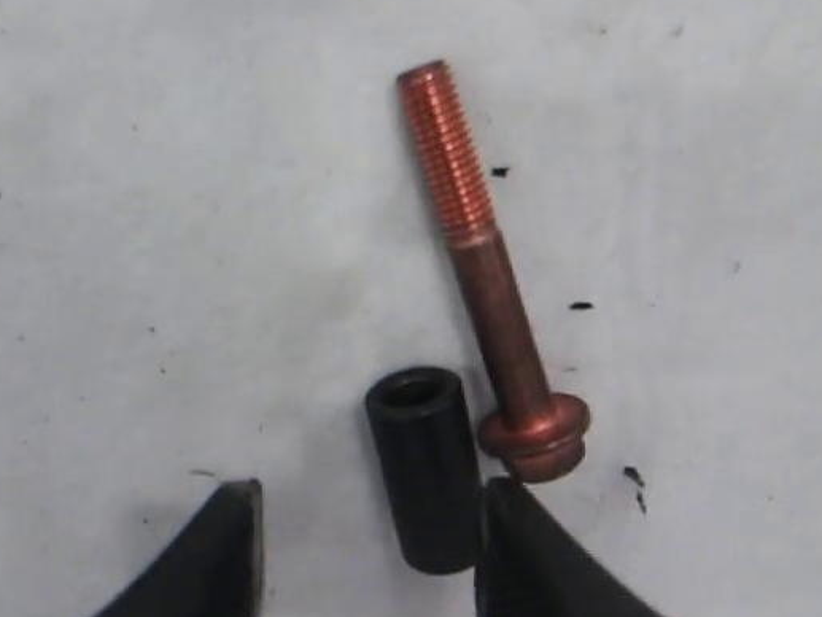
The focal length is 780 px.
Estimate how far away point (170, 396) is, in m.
0.148
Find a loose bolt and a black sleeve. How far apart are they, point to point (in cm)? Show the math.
Loose bolt: pixel (484, 261), depth ≈ 13.3 cm
Black sleeve: pixel (425, 466), depth ≈ 14.1 cm
Gap across the image ≈ 3.8 cm
Depth gap = 14.1 - 13.3 = 0.8 cm
Total distance = sqrt(gap across the image^2 + depth gap^2) = sqrt(3.8^2 + 0.8^2) = 3.9 cm
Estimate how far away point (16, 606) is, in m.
0.163
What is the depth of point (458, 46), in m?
0.129
